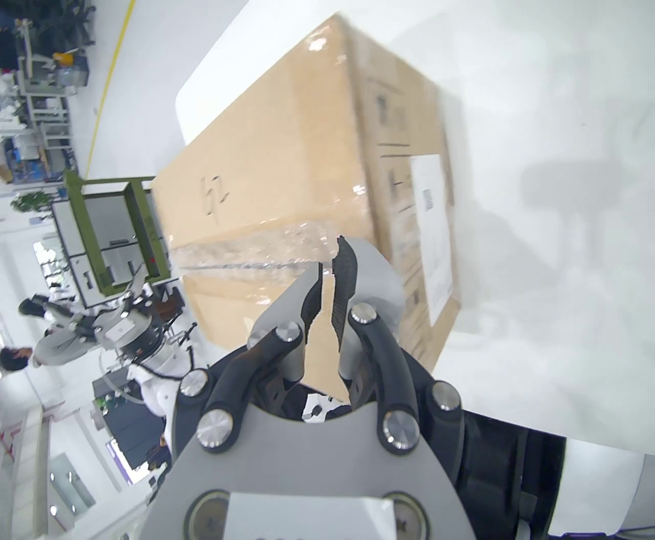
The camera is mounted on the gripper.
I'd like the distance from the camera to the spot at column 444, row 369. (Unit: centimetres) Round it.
31 centimetres
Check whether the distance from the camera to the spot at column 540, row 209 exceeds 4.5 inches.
yep
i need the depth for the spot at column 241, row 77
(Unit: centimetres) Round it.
38 centimetres
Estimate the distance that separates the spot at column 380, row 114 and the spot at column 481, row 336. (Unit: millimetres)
260 millimetres
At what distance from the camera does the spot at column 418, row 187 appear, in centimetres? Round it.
18 centimetres
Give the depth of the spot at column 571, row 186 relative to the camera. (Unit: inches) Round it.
7 inches
